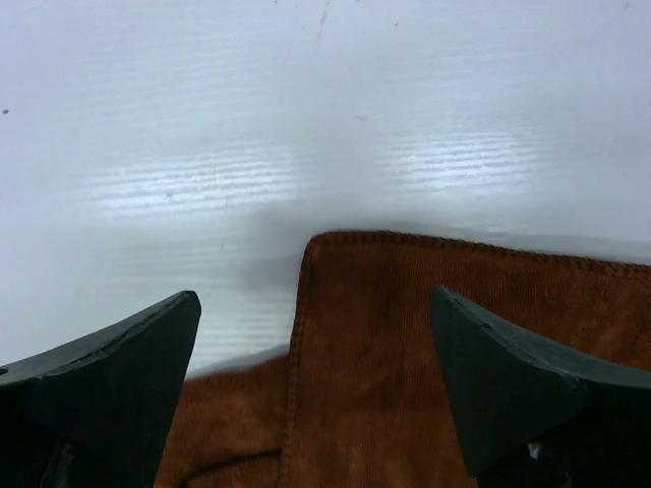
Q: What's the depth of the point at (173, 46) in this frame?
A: 18.0 cm
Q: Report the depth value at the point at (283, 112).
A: 18.3 cm
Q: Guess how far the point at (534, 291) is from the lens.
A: 18.6 cm
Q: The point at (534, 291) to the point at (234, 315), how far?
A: 14.3 cm
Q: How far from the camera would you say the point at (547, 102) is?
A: 17.8 cm
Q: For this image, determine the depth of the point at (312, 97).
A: 18.1 cm
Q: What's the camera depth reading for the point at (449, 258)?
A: 18.6 cm
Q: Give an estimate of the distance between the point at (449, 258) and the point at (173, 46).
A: 15.8 cm
